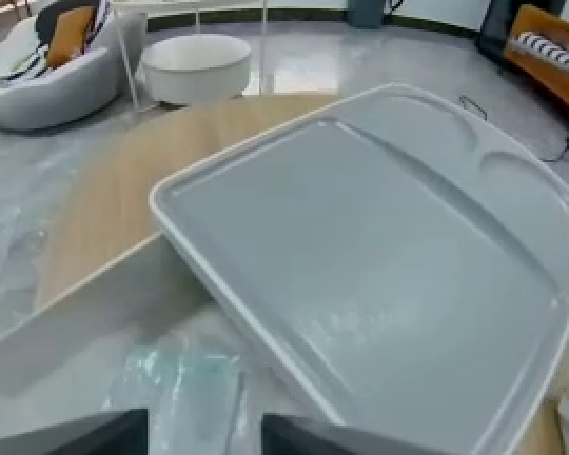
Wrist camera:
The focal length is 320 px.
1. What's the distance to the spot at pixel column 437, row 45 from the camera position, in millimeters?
Close to 2350 millimeters.
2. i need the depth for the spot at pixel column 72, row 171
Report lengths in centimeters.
It's roughly 99.1 centimeters from the lens.
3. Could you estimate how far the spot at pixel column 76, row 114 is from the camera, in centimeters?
The spot at pixel column 76, row 114 sits about 116.3 centimeters away.
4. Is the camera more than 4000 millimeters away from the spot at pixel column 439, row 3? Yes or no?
No
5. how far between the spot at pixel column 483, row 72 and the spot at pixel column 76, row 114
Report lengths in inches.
approx 100.2 inches
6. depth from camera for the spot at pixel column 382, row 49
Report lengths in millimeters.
The camera is 2062 millimeters from the spot at pixel column 382, row 49.
